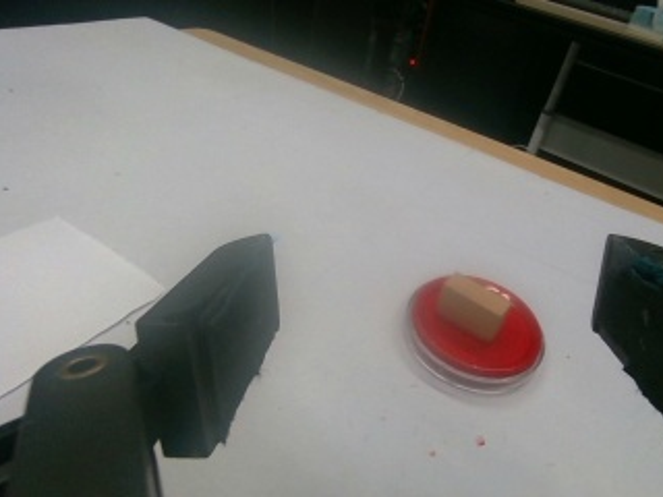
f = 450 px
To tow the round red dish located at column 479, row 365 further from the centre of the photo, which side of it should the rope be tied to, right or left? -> right
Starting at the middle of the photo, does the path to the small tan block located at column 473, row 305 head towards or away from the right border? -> towards
